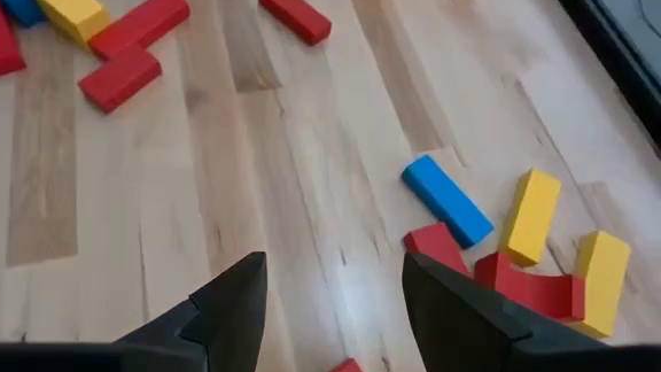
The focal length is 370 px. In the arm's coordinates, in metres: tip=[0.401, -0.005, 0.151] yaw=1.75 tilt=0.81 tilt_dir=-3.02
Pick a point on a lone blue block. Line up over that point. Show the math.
Lone blue block: pixel (448, 202)
Going straight down, the gripper lands at: (302, 333)
Error right in the image ≈ 0.108 m
Error up in the image ≈ 0.092 m
Image right, in the arm's axes = (cos(yaw), sin(yaw)) = (cos(1.75), sin(1.75)) = (-0.178, 0.984)
Image up, in the arm's axes = (-sin(yaw), cos(yaw)) = (-0.984, -0.178)
Move = error right × image right + error up × image up = 0.108 × (-0.178, 0.984) + 0.092 × (-0.984, -0.178) = (-0.110, 0.090) m
Target = tip + move = (0.401, -0.005) + (-0.110, 0.090) = (0.291, 0.085) m
Distance to move = √((-0.110)² + 0.090²) = 0.142 m
Lined up before moving (within 0.02 m)? 0.142 ≥ 0.02, so no
